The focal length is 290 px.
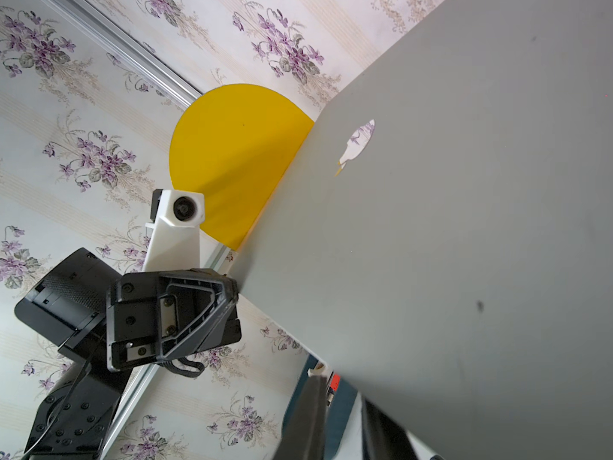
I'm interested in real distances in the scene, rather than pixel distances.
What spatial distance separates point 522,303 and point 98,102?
78.0 centimetres

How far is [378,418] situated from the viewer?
0.072 m

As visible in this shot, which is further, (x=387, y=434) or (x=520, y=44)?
(x=520, y=44)

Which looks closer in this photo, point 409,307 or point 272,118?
point 409,307

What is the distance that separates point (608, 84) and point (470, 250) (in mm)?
52

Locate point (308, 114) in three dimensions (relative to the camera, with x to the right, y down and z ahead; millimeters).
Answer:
(6, -191, 511)

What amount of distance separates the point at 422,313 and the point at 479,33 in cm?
13.2

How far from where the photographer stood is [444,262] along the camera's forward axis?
0.079 meters

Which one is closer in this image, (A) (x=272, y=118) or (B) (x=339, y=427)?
(A) (x=272, y=118)

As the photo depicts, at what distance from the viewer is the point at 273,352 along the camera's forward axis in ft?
2.589

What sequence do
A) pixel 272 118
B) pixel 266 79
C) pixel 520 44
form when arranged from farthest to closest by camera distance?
pixel 266 79, pixel 272 118, pixel 520 44

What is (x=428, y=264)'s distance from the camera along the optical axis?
8.3 centimetres

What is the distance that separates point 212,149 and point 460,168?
33.3 centimetres

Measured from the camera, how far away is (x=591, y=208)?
5.4 centimetres

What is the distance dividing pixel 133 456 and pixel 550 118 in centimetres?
89.9

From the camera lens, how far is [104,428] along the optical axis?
30.3cm

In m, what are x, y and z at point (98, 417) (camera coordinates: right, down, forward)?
(-0.194, 0.164, 0.297)

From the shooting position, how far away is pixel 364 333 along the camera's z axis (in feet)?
0.304

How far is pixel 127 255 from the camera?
0.664 metres

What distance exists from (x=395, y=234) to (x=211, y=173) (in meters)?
0.313

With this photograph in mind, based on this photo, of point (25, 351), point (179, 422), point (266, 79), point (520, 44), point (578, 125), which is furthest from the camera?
point (179, 422)

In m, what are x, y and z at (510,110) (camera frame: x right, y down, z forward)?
(0.067, -0.037, 0.088)

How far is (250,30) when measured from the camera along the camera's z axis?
0.413m
